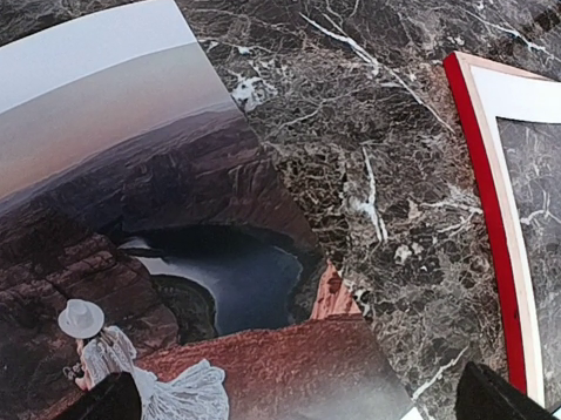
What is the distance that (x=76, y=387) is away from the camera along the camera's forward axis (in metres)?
0.183

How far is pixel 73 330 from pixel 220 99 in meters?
0.167

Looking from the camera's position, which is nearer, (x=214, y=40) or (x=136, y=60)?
(x=136, y=60)

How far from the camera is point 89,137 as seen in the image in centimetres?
21.7

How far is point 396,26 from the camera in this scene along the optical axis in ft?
1.125

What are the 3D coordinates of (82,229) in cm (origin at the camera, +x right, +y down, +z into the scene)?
(-10.9, 1.2, 20.4)

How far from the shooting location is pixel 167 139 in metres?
0.234

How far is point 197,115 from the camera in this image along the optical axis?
0.245 metres

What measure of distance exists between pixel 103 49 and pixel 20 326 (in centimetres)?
17.7

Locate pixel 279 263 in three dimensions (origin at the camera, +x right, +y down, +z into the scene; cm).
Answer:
(0.0, 3.2, 24.0)

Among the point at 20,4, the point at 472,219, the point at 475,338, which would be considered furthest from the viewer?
the point at 472,219

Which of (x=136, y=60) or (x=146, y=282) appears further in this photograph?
(x=136, y=60)

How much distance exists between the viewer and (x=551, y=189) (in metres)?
0.379

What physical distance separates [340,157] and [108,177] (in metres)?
0.157

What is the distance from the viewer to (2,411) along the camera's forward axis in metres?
0.164

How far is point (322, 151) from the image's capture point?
0.278 metres

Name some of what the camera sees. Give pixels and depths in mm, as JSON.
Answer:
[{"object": "white mat", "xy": [559, 103], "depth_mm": 424}]

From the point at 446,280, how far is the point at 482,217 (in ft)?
0.248
